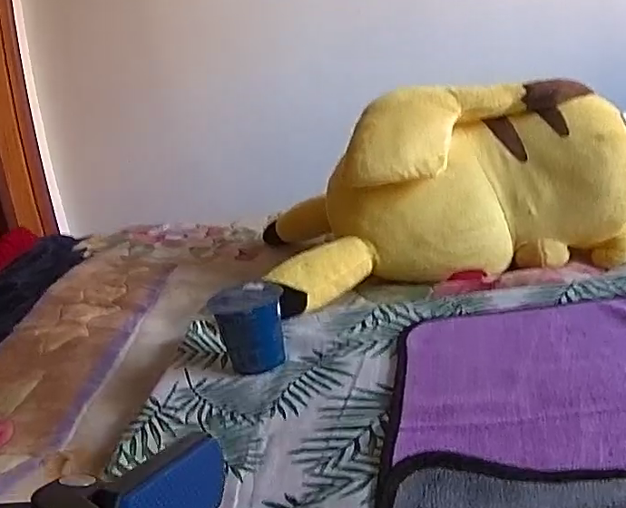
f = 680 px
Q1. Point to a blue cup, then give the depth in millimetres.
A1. (249, 327), 558 millimetres

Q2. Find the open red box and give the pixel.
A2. I can't find the open red box in this picture.

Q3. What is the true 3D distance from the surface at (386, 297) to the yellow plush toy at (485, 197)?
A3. Roughly 154 millimetres.

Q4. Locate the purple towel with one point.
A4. (583, 379)

